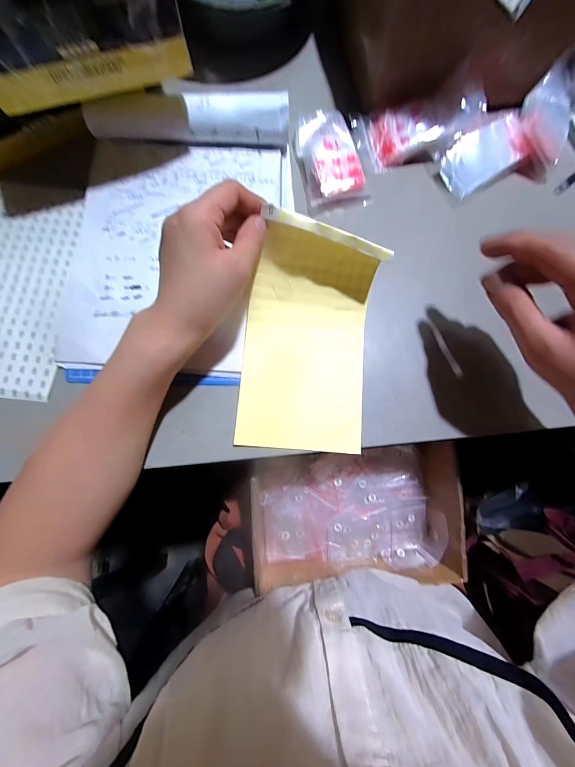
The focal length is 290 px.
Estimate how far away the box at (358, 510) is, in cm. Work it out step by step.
Endpoints: (250, 515), (463, 515)
Physical size ≈ 27.2 cm
Size in the image = 463 - 250 = 213 px
Distance from the camera = focal length × physical size / size in the image = 290 × 27.2 / 213 = 37.0 cm
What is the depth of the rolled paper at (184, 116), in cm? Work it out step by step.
Endpoints: (84, 120), (289, 120)
Physical size ≈ 22.2 cm
Size in the image = 289 - 84 = 205 px
Distance from the camera = focal length × physical size / size in the image = 290 × 22.2 / 205 = 31.4 cm
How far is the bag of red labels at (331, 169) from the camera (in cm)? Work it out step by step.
Endpoints: (316, 111), (341, 207)
Physical size ≈ 11.5 cm
Size in the image = √((341 - 316)² + (207 - 111)²) = 99 px
Distance from the camera = focal length × physical size / size in the image = 290 × 11.5 / 99 = 33.7 cm
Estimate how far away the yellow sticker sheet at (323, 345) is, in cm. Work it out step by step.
Endpoints: (328, 224), (295, 449)
Physical size ≈ 21.4 cm
Size in the image = √((328 - 295)² + (449 - 224)²) = 227 px
Distance from the camera = focal length × physical size / size in the image = 290 × 21.4 / 227 = 27.3 cm
